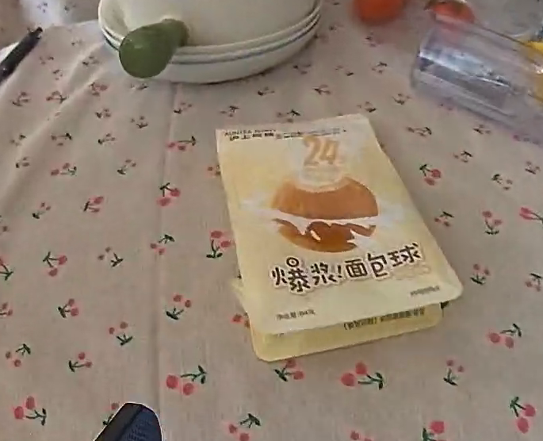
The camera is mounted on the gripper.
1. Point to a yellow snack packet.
334,230
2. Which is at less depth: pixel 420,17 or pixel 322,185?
pixel 322,185
